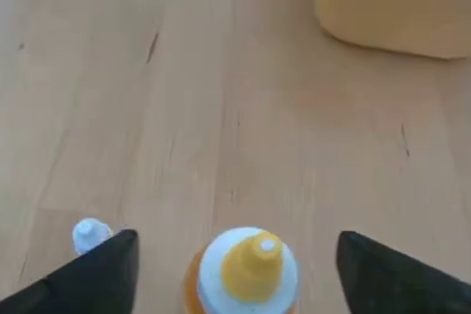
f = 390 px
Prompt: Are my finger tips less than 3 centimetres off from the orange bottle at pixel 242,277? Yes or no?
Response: yes

